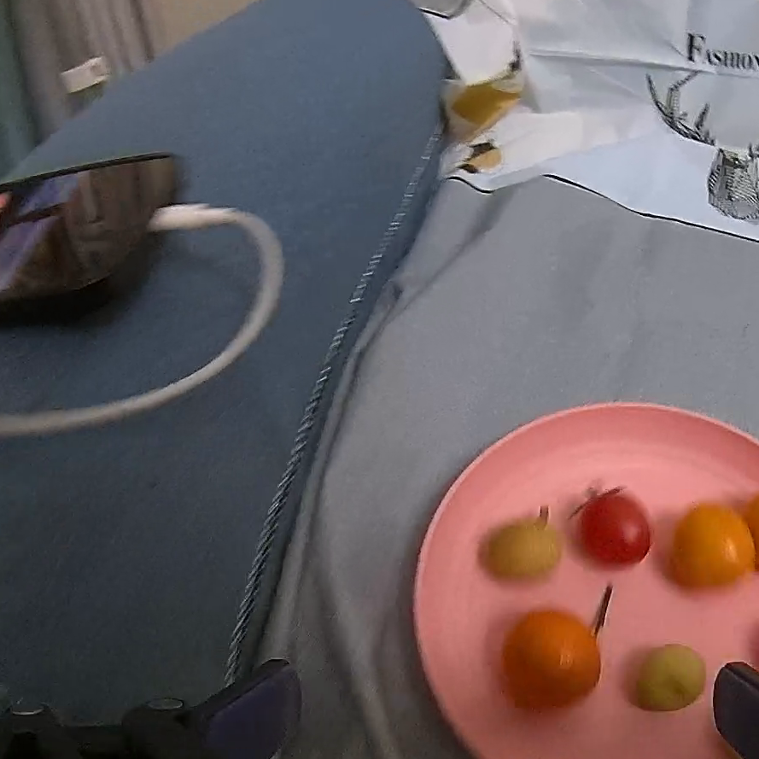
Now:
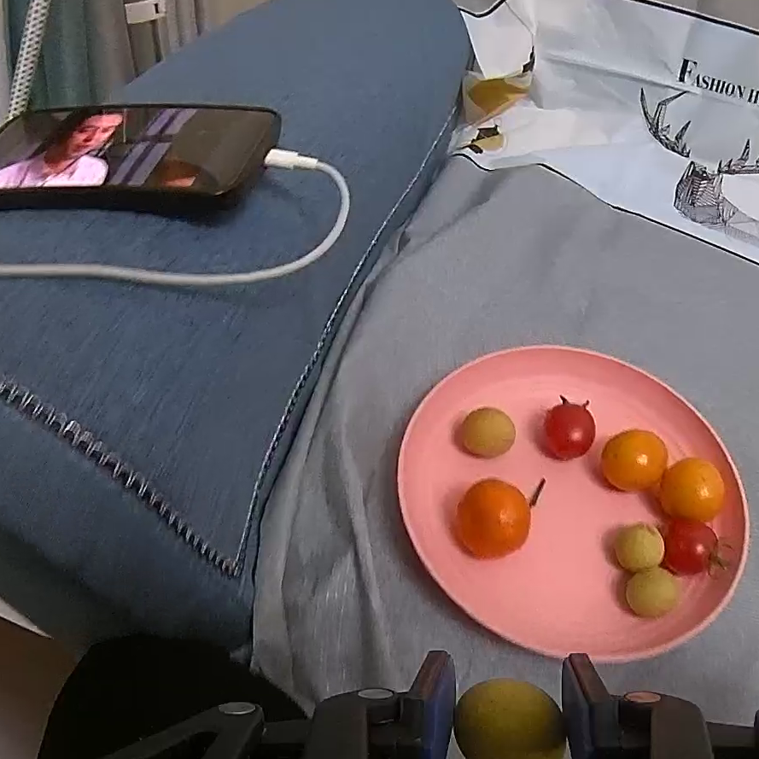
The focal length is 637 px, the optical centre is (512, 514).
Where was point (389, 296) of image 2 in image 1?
[383, 367]
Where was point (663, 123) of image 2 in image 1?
[679, 110]
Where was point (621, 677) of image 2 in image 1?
out of view
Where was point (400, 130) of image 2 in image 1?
[369, 157]
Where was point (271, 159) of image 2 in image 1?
[164, 220]
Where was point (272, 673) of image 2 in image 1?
out of view
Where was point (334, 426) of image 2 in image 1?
[326, 558]
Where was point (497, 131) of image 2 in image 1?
[492, 146]
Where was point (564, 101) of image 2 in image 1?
[564, 101]
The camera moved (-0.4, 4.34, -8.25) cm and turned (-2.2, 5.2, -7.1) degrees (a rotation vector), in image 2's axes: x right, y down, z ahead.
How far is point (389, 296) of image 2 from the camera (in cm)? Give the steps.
In image 1: (383, 367)
Lens distortion: too large to triangulate
Estimated depth ≈ 38.1 cm
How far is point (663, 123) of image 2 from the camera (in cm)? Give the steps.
In image 1: (679, 110)
Lens distortion: too large to triangulate
Estimated depth ≈ 57.3 cm
